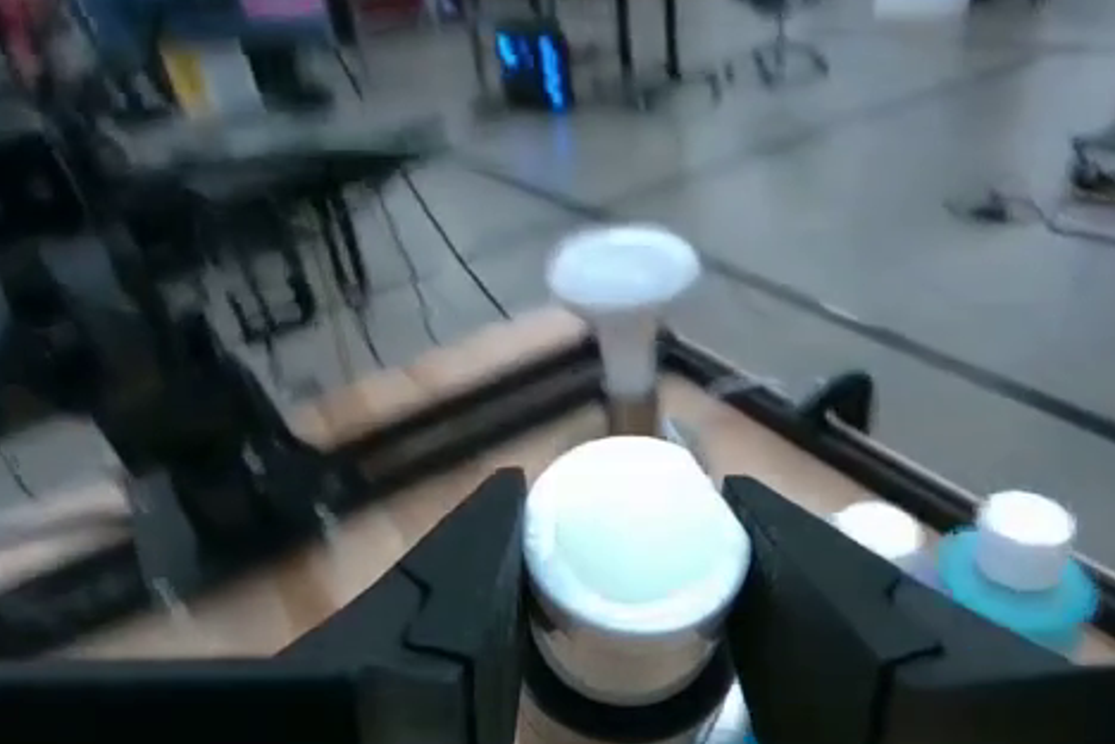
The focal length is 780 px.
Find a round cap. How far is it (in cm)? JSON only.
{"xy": [634, 540], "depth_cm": 9.0}
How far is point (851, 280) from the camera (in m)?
2.59
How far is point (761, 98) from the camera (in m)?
4.58
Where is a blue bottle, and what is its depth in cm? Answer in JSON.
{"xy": [1011, 571], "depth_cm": 26.2}
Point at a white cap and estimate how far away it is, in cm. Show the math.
Location: (1025, 525)
Endpoints: (1010, 588), (1033, 495)
Apparent span = sqrt((1033 - 1010)^2 + (588 - 495)^2) = 96 px
Actual span ≈ 3.3 cm
Distance from the camera = focal length * actual span / apparent span = 780 * 3.3 / 96 = 26.8 cm
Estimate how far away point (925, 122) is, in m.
3.83
